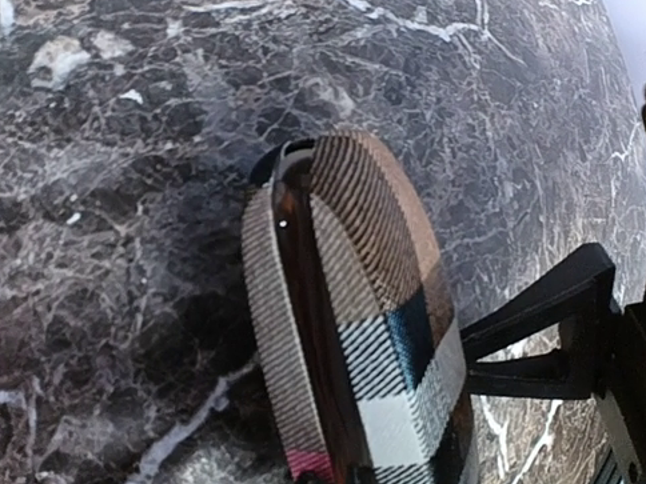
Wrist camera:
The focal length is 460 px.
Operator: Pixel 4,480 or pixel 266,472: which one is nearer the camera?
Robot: Pixel 4,480.
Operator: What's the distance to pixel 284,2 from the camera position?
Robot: 0.142 meters.
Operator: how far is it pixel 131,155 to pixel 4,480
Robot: 0.087 meters.
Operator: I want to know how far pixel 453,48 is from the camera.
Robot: 0.202 meters.
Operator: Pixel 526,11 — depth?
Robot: 0.271 meters.
